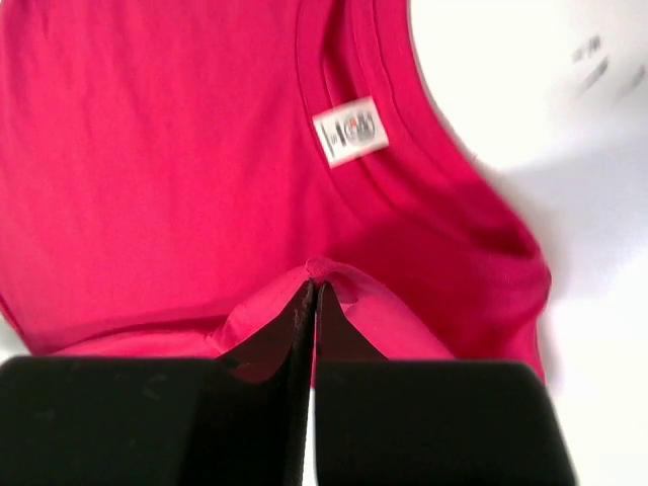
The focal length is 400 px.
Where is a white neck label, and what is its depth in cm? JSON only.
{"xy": [349, 129], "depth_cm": 21.9}
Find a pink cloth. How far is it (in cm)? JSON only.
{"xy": [169, 184], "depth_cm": 29.2}
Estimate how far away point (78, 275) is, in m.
0.391
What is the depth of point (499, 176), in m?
0.195
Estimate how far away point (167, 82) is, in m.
0.259
